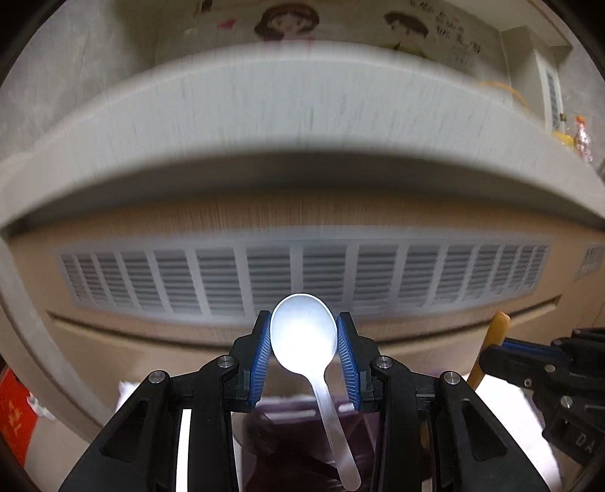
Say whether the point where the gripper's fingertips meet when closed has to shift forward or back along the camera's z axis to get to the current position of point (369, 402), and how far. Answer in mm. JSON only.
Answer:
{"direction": "back", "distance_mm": 70}

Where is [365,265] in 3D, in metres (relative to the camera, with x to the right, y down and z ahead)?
(0.044, 0.007, 0.159)

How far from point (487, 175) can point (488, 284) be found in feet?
0.360

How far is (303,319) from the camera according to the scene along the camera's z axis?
0.113 metres

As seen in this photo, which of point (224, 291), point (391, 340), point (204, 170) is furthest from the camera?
point (391, 340)

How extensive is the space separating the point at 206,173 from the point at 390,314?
17.4 centimetres

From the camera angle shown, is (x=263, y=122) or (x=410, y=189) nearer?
(x=263, y=122)

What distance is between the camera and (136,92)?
0.259 ft

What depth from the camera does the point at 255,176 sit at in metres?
0.130

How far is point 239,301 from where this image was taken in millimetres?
168

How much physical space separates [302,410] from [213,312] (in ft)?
0.345

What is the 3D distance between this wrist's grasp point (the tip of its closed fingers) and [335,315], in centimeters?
5.5

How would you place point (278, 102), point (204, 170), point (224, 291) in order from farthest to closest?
point (224, 291), point (204, 170), point (278, 102)

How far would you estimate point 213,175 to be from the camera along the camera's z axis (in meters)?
0.128

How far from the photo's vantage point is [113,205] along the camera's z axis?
0.426ft

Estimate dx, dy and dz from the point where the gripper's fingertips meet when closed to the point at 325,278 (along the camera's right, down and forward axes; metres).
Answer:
(0.016, -0.019, 0.032)

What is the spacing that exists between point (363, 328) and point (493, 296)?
5.99 inches

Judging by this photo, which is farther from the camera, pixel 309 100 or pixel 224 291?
pixel 224 291

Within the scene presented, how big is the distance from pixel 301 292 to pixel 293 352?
0.065 m

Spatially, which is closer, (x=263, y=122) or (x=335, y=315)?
(x=263, y=122)

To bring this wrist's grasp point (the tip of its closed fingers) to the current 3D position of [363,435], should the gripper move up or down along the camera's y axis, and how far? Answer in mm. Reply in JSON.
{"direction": "down", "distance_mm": 111}

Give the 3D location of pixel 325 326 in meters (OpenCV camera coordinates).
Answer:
(0.011, 0.035, 0.112)

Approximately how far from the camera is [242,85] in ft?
0.283

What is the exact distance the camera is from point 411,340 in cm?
20.6

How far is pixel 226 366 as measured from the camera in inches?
2.82

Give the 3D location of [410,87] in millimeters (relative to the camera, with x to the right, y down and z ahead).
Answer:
(55, -86, 87)

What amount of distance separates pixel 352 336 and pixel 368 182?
0.092 meters
